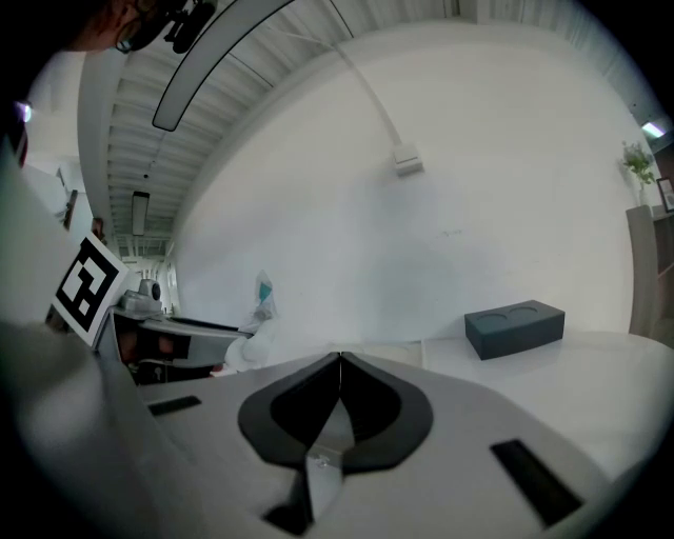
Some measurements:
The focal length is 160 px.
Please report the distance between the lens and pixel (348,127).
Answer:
About 51.4 centimeters from the camera.
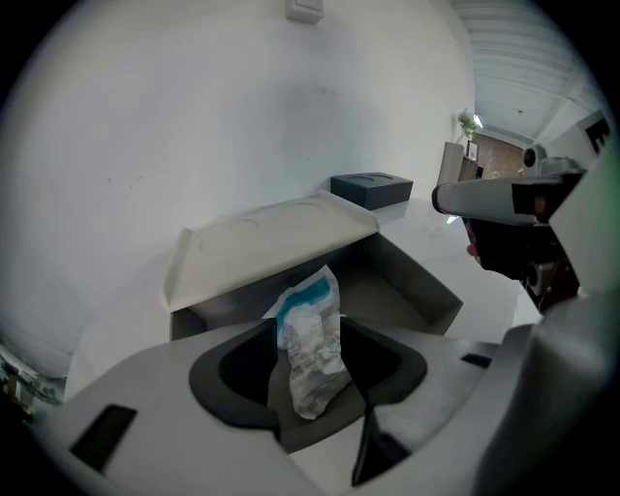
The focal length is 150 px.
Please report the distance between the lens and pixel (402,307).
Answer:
About 15.0 centimeters from the camera.
